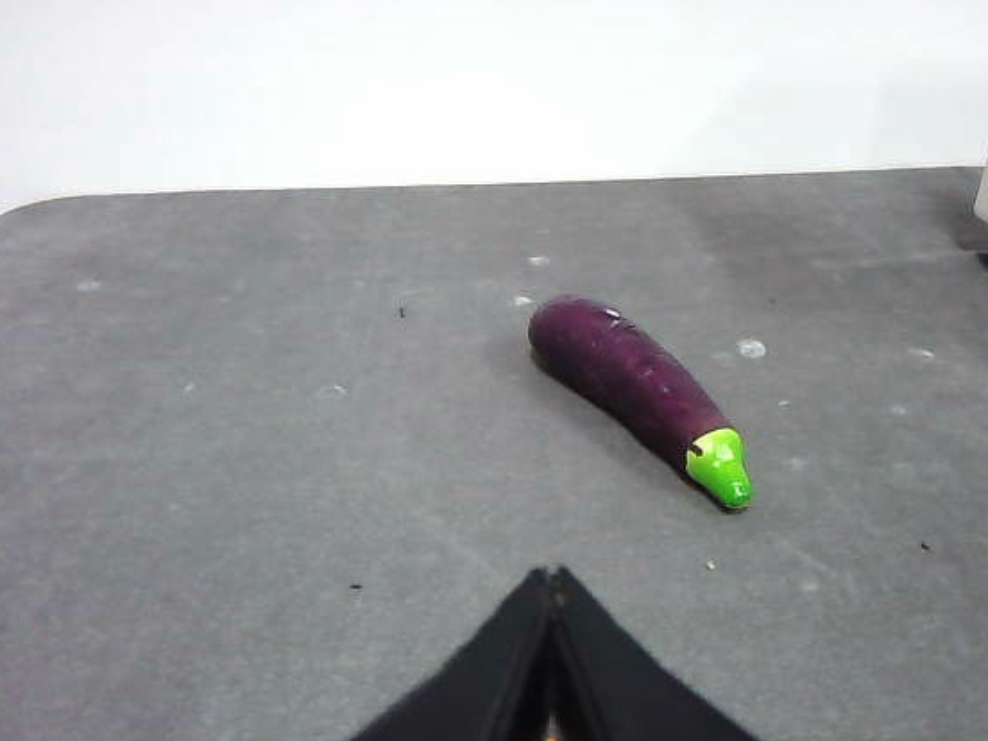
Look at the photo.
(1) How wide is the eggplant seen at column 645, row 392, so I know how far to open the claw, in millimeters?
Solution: 40 mm
